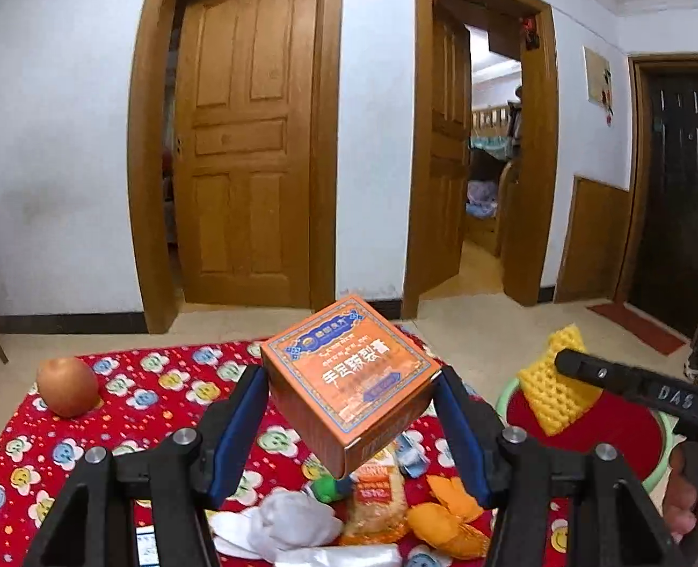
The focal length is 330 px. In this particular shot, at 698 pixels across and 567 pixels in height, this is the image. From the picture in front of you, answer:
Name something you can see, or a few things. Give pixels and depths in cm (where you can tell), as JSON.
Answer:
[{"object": "apple", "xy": [68, 387]}, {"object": "orange cardboard box", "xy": [350, 382], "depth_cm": 9.9}, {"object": "snack packet", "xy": [377, 500], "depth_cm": 19.0}, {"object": "red flowered cloth", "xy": [143, 414], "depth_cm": 26.9}, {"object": "printed leaflet", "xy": [151, 559]}, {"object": "net", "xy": [554, 387]}]

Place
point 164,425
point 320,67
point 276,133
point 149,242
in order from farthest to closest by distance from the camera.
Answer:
point 276,133 > point 149,242 > point 320,67 > point 164,425

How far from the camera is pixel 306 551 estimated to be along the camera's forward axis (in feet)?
0.455

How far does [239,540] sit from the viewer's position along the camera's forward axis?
6.02 inches

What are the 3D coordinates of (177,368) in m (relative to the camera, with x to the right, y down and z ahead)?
(-0.209, 0.102, 0.354)

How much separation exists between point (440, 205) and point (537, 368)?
1.991 m

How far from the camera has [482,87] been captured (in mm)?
4117

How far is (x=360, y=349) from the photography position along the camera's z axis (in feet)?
0.355

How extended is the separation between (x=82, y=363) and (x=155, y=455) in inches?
12.80

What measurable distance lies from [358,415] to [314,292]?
1.615 meters

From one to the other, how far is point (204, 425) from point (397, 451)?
0.202 m

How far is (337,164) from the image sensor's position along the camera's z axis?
1410 millimetres

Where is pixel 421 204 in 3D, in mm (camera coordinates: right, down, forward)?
(354, -386, 1555)

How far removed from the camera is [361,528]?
172 millimetres

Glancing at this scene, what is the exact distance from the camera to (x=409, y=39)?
1.245m

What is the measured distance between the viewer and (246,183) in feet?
5.301

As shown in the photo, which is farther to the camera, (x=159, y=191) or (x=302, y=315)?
(x=302, y=315)

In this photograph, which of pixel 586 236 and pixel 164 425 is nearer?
pixel 164 425
